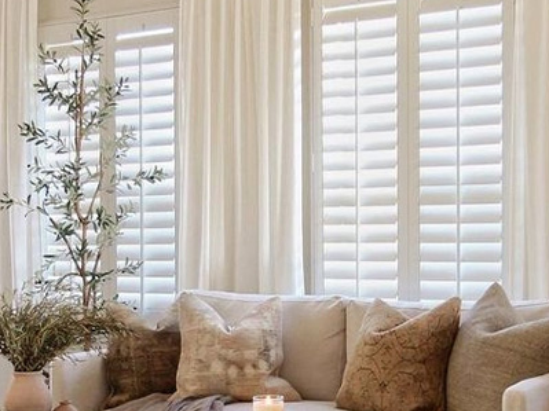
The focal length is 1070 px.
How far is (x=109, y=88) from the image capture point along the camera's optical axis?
5.51m

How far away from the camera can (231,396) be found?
4.24m

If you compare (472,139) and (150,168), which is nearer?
(472,139)

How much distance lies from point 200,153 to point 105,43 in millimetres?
916

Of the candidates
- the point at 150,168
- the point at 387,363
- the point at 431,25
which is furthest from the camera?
the point at 150,168

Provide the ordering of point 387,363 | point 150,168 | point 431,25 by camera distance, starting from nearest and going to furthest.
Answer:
point 387,363, point 431,25, point 150,168

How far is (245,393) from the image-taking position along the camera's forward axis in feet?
13.9

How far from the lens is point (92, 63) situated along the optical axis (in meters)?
5.75

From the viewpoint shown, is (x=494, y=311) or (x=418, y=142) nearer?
(x=494, y=311)

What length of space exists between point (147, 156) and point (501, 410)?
254 cm

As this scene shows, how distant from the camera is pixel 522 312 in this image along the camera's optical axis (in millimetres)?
4098

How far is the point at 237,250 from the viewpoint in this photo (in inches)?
202

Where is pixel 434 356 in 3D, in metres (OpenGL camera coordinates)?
(0.58, -0.55, -3.90)

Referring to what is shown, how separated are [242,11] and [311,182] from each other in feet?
2.91

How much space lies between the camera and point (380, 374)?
393cm

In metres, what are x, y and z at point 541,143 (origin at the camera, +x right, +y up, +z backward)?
(1.08, 0.25, -4.38)

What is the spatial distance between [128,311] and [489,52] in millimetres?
1902

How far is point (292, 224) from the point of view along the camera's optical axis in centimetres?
496

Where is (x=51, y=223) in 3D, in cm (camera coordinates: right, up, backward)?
(-112, -9, -539)

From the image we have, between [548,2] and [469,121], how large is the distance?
0.58 meters

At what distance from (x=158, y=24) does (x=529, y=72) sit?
2.02 meters

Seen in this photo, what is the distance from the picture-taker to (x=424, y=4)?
475 cm

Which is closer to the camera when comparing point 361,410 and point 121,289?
point 361,410
